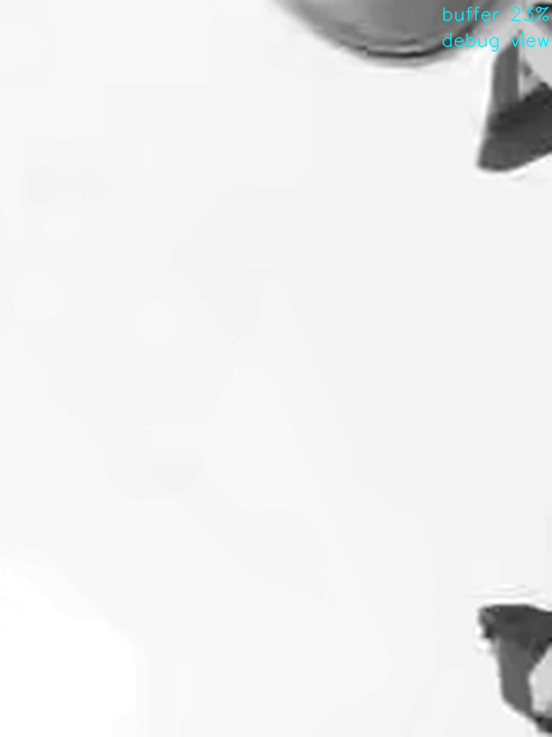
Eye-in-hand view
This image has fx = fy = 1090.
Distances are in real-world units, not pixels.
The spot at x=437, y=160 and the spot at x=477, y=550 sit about 0.211 metres from each other.
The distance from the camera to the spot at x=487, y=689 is 0.562 metres.
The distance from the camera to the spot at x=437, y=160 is 0.599 metres.
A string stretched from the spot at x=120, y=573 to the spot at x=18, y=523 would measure 0.058 metres.
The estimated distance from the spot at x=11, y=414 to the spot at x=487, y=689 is 0.285 metres.
